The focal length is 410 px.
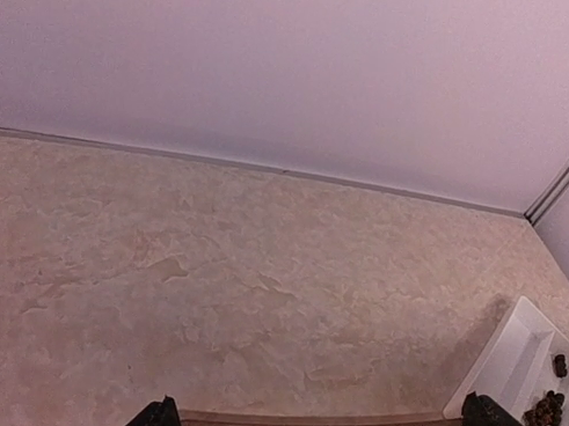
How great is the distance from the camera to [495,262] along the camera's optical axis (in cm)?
64.9

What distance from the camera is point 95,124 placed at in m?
0.508

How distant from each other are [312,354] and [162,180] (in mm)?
286

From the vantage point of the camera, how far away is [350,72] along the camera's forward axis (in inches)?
21.14

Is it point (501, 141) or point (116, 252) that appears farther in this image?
point (501, 141)

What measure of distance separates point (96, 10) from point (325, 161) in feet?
1.318

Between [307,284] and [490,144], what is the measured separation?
0.470m

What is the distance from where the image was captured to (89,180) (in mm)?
467

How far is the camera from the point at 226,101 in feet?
1.746

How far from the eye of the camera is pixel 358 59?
52.4 cm

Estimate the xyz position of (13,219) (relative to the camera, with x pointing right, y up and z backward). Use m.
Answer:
(-0.299, -0.006, -0.385)

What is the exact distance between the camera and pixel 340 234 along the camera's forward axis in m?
0.557

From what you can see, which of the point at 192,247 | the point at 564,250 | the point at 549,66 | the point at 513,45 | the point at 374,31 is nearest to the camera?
the point at 192,247

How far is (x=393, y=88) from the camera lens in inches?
22.35

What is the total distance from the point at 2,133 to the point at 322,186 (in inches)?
18.82

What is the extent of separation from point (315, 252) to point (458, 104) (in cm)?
34.6

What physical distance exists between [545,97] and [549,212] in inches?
13.70

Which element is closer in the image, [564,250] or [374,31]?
[374,31]

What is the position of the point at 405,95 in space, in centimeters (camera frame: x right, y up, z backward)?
(17.9, 17.7, -58.0)

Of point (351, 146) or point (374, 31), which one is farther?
point (351, 146)

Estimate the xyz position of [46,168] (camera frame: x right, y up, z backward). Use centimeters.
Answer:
(-29.9, 5.6, -45.5)

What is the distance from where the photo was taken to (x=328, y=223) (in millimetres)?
567

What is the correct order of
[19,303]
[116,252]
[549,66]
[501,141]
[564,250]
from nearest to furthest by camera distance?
[19,303] < [116,252] < [549,66] < [501,141] < [564,250]
